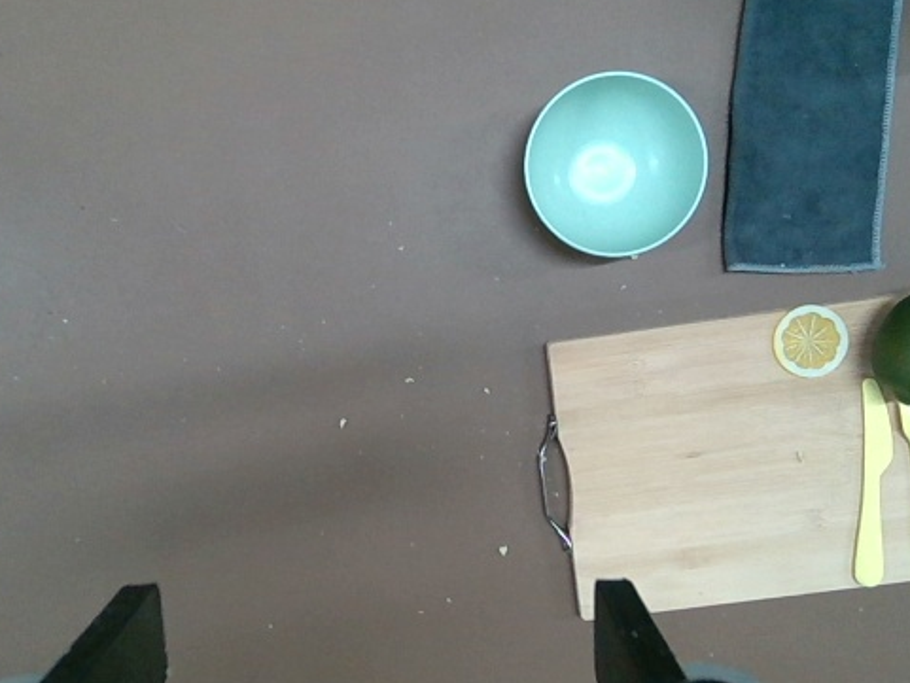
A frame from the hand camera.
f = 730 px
Could a parallel gripper set to 6.2 cm close around the green bowl near (617, 148)?
Answer:
No.
What's the depth to the cutting board near (714, 464)?
Answer:
59.2 cm.
